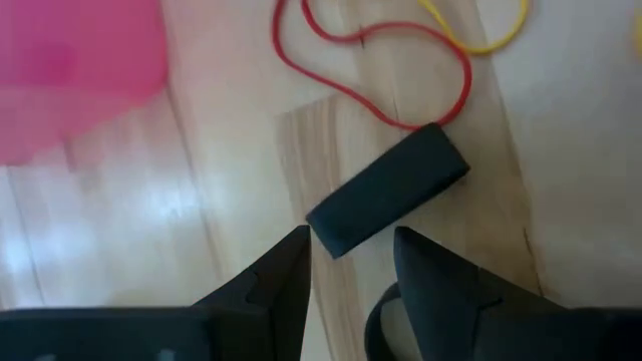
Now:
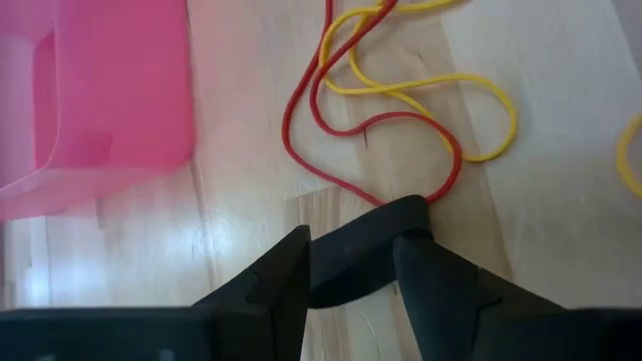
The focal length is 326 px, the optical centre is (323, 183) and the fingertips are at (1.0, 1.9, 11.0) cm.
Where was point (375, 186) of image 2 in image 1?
[374, 90]
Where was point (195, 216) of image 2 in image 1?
[179, 155]
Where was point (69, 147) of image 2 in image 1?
[21, 67]
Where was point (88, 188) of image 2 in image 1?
[51, 126]
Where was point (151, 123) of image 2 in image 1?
[116, 40]
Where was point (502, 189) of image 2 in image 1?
[515, 92]
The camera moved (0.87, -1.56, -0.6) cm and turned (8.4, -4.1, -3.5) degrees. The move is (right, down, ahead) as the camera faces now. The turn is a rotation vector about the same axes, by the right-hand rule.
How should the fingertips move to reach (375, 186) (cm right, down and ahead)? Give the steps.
Match in image 1: (374, 90)
Lens distortion: small
Corrected for the turn = (374, 90) rotated by (-8.4, 4.1, 3.5) degrees = (400, 143)
Disparity in y = 143 − 186 = -43 px
Pixels from centre = 143 − 183 = -40 px
Depth = (focal length × move down − pixels from centre × move ahead) ÷ disparity = (326 × (-1.56) − (-40) × (-0.6)) ÷ (-43) = (-508.56 − 24) ÷ (-43) = -532.56 ÷ (-43) = 12.4 cm
Right of the camera = (x − centre x) × depth ÷ focal length = (375 − 323) × 12.4 ÷ 326 = 2.0 cm
Down from the camera = (y − centre y) × depth ÷ focal length = (186 − 183) × 12.4 ÷ 326 = 0.1 cm
From the fingertips = (right, down, depth) − fingertips = (2.0, 0.1, 12.4) − (1.0, 1.9, 11.0) = (1.0, -1.8, 1.4) cm
Between the fingers? no
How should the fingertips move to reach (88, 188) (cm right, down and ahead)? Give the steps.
Match in image 1: (51, 126)
Lens distortion: small
Corrected for the turn = (51, 126) rotated by (-8.4, 4.1, 3.5) degrees = (95, 161)
Disparity in y = 161 − 188 = -27 px
Pixels from centre = 161 − 183 = -22 px
Depth = (focal length × move down − pixels from centre × move ahead) ÷ disparity = (326 × (-1.56) − (-22) × (-0.6)) ÷ (-27) = (-508.56 − 13.2) ÷ (-27) = -521.76 ÷ (-27) = 19.3 cm
Right of the camera ≈ -14.1 cm
Down from the camera ≈ 0.3 cm
From the fingertips = (right, down, depth) − fingertips = (-14.1, 0.3, 19.3) − (1.0, 1.9, 11.0) = (-15.1, -1.6, 8.3) cm
Between the fingers? no
